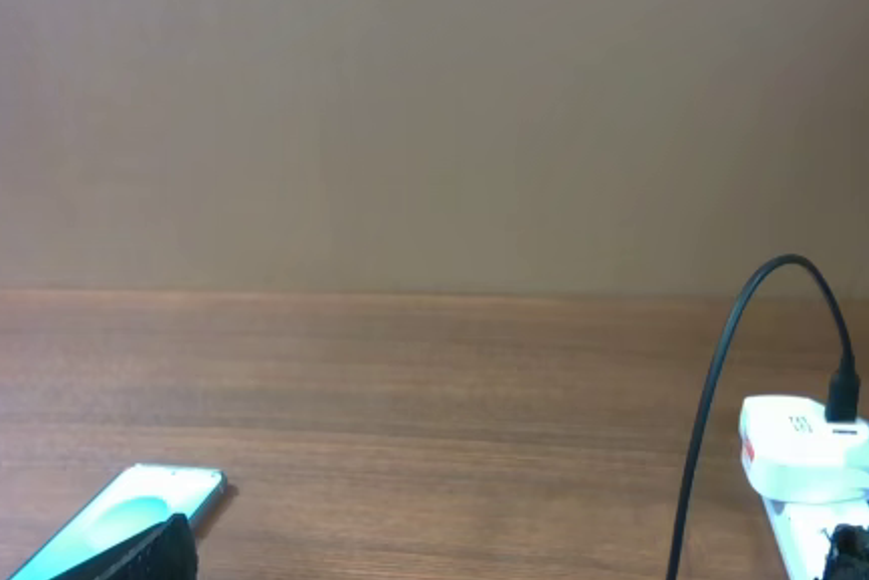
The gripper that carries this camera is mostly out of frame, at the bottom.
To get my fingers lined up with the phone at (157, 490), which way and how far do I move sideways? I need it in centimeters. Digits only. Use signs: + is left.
20.6
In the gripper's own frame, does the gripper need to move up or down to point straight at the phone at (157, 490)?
down
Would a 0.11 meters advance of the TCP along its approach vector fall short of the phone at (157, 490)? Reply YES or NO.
YES
